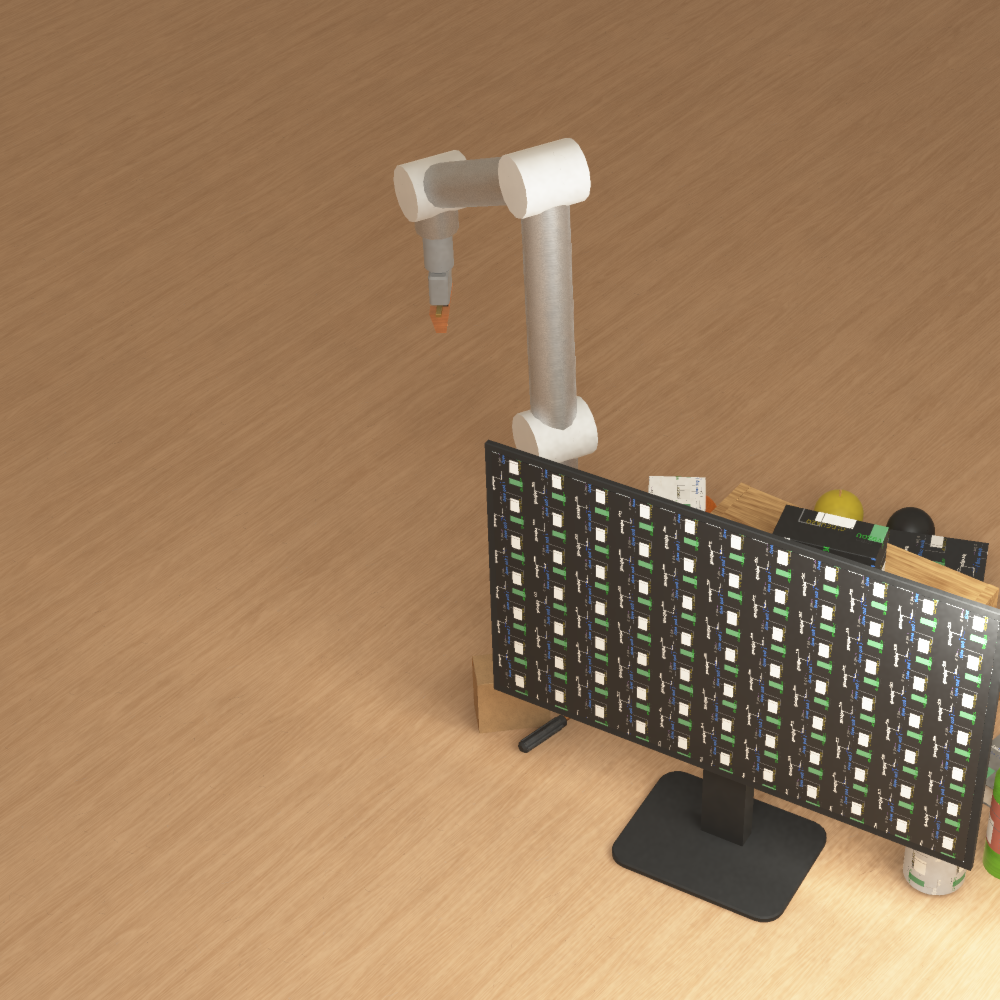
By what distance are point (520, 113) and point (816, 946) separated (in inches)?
76.28

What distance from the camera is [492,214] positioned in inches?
152.48

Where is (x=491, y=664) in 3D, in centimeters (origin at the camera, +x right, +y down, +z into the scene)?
(-1.1, 20.5, 289.7)

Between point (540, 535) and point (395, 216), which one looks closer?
point (540, 535)

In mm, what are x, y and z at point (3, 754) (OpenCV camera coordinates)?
(-624, 320, 2916)

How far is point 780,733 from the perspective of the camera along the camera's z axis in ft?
8.500

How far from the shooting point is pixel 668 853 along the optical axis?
2.745 m

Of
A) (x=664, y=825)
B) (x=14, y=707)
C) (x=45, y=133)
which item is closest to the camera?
(x=664, y=825)

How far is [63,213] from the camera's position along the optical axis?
3910mm

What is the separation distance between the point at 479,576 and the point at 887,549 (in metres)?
0.582

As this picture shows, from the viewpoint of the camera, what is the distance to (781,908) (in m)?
2.675

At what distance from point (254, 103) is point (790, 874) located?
2.025 meters

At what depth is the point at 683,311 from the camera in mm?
3638

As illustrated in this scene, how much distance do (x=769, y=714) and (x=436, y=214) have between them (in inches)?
40.18

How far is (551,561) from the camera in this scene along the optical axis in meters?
2.623

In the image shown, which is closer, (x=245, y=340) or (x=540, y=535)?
(x=540, y=535)

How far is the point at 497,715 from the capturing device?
290.6 cm
